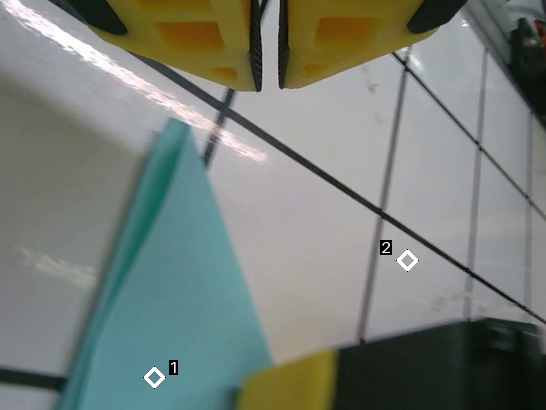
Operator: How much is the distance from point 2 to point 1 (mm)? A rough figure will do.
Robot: The Euclidean distance from point 2 to point 1 measures 143 millimeters.
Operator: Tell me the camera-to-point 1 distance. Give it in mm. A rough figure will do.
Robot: The camera is separated from point 1 by 111 millimeters.
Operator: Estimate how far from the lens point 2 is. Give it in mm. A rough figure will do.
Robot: The camera sees point 2 at a depth of 199 millimeters.
